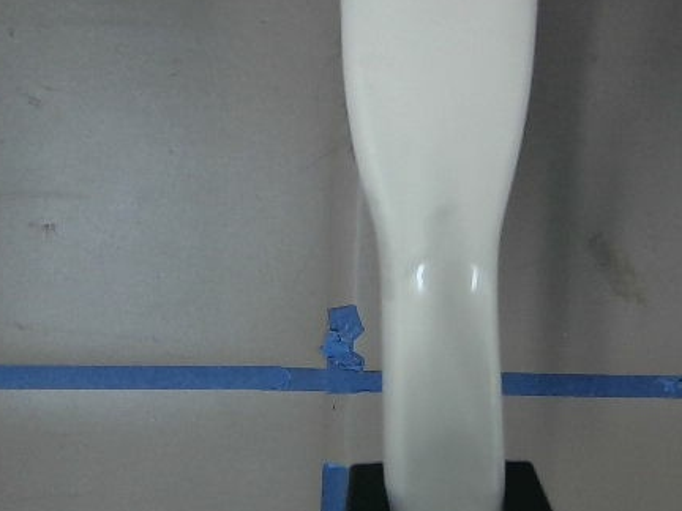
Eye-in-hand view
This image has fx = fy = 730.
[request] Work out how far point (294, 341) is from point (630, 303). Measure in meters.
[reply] Around 0.130 meters.
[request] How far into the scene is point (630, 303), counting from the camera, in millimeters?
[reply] Point (630, 303) sits about 278 millimeters away.
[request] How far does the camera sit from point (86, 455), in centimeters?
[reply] Approximately 29.5 centimeters.
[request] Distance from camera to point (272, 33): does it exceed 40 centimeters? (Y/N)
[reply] N
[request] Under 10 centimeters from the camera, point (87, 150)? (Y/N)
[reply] N
